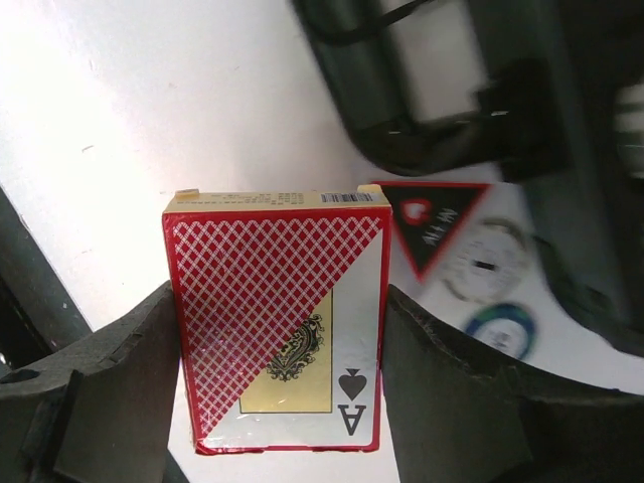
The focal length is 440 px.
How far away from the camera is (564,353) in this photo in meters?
0.235

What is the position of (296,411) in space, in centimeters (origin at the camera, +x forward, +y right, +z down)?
(14.4, -0.9, 5.6)

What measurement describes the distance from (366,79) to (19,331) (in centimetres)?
18.8

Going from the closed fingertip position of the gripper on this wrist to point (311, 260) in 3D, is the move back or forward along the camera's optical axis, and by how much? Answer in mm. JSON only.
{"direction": "back", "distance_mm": 24}

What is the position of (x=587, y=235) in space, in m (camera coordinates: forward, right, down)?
(0.160, 0.093, -0.002)

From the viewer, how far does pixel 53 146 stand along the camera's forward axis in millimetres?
165

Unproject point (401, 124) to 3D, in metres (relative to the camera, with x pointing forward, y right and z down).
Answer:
(0.161, 0.029, -0.043)

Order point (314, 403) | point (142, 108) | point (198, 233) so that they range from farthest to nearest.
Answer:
point (142, 108) > point (314, 403) > point (198, 233)

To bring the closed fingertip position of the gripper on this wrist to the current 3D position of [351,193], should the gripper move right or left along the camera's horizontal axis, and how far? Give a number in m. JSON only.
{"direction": "right", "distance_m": 0.022}

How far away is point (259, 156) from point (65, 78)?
8.0 cm

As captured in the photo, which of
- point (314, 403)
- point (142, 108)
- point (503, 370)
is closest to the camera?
point (503, 370)

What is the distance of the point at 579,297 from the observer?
0.599ft

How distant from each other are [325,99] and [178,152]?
0.064 meters

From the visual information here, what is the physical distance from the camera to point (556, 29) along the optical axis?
12.9cm

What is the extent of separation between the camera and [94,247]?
181mm

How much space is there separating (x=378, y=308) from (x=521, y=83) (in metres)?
0.083

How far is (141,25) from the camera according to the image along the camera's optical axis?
157 millimetres

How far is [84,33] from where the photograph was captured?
0.508ft

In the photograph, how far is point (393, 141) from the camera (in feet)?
0.539

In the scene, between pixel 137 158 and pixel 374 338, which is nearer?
pixel 374 338

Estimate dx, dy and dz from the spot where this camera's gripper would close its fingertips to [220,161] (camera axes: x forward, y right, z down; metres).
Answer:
(0.029, -0.029, -0.050)

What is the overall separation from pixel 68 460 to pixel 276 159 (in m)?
0.138

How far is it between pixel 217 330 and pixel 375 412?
5.9 cm

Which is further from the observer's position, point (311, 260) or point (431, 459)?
point (311, 260)

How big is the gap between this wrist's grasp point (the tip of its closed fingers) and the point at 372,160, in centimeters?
6.5

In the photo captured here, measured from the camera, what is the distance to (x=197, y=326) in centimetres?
13.0

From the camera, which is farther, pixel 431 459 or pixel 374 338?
pixel 374 338
